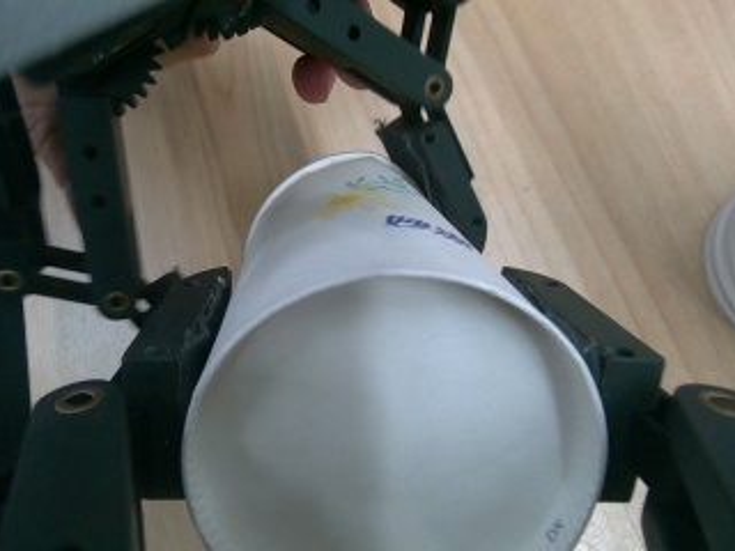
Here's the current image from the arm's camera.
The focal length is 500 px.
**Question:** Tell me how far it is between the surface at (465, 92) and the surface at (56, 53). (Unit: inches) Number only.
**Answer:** 6.6

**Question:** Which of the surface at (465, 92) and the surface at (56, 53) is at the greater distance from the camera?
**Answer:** surface at (465, 92)

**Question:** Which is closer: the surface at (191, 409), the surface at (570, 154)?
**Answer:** surface at (191, 409)

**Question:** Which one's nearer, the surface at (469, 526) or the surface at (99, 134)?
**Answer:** surface at (469, 526)

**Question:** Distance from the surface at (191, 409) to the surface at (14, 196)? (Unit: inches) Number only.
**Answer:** 2.7

